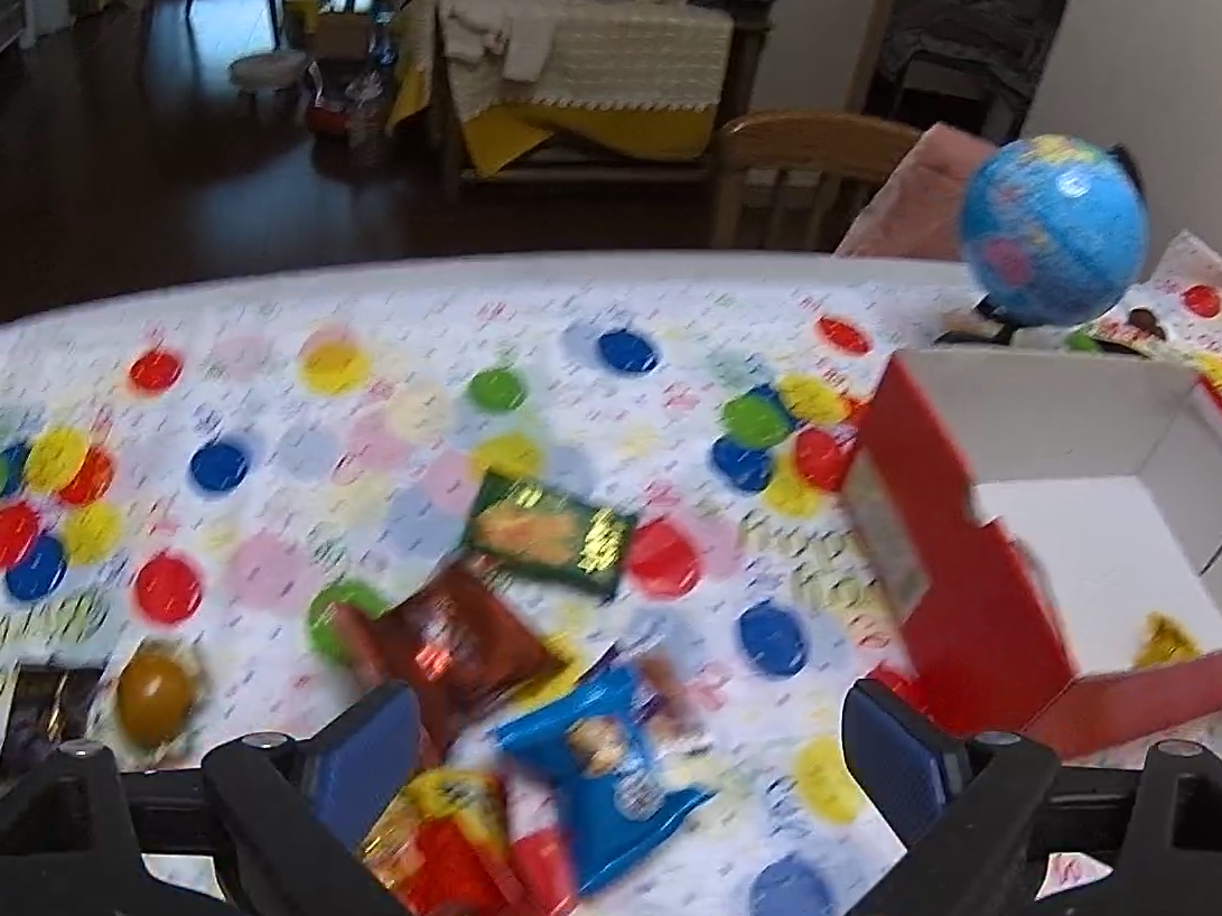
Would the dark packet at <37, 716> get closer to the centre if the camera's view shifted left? Yes.
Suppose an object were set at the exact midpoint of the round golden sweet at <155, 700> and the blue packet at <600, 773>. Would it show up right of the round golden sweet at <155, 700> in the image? Yes.
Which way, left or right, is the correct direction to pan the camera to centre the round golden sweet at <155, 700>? Left.
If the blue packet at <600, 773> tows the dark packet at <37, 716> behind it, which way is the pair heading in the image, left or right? Right.
